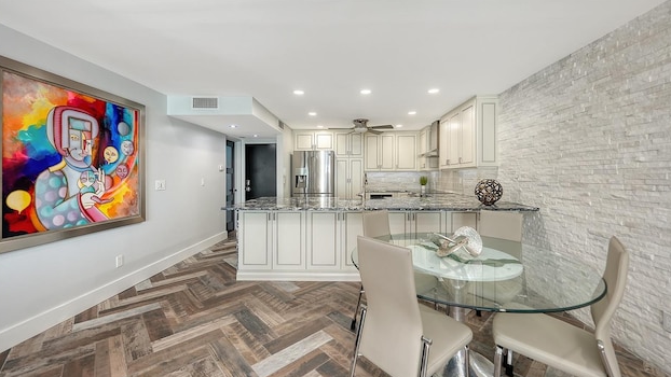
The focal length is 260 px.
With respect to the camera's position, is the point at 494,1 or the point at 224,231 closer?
the point at 494,1

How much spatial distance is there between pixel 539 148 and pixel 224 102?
12.4ft

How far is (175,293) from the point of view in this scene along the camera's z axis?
109 inches

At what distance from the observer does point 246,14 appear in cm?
173

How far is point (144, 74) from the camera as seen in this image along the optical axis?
277cm

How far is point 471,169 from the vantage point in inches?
156

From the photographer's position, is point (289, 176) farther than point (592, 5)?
Yes

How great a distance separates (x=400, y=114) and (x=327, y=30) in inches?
107

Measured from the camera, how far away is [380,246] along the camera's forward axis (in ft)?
3.93

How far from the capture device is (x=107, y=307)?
2506mm

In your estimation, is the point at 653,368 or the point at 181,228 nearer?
the point at 653,368

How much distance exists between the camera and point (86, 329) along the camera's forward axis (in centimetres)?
216

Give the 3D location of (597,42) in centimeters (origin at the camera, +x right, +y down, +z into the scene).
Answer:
(210, -117, 203)

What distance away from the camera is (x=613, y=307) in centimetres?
107

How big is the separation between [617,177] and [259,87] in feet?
11.3

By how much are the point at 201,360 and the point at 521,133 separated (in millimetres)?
3751

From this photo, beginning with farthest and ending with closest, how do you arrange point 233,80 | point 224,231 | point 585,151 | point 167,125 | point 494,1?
1. point 224,231
2. point 167,125
3. point 233,80
4. point 585,151
5. point 494,1

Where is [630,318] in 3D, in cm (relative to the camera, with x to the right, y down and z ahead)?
(213, 94, 183)

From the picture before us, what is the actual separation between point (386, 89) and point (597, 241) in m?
2.47

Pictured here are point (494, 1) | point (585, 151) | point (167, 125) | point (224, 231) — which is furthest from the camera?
point (224, 231)

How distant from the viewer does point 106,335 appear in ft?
6.78

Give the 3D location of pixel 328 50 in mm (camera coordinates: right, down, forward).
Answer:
(-58, -1175, 2178)

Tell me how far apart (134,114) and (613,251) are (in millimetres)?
4231
